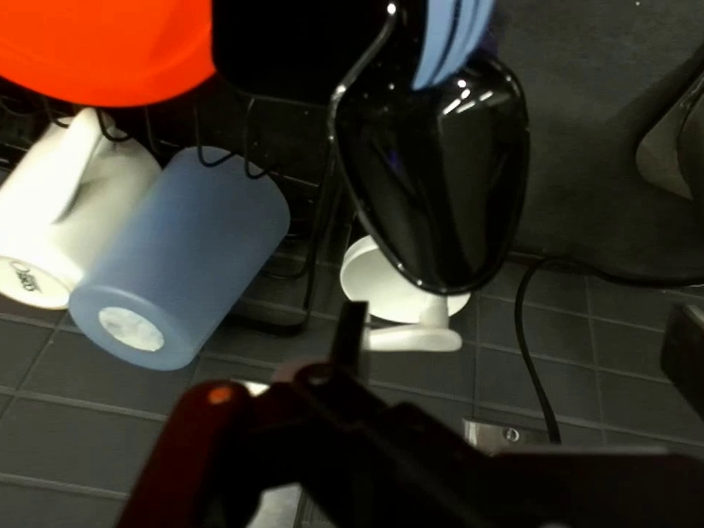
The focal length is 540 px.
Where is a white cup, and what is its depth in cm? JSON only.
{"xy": [51, 220], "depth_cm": 29.1}
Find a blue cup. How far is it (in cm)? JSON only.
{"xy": [180, 257], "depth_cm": 29.8}
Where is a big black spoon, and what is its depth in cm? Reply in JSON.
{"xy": [436, 191], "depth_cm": 14.2}
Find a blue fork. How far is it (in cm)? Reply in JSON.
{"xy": [455, 37], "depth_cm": 13.0}
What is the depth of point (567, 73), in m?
0.343
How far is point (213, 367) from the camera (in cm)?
35.9
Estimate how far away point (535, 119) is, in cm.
37.3
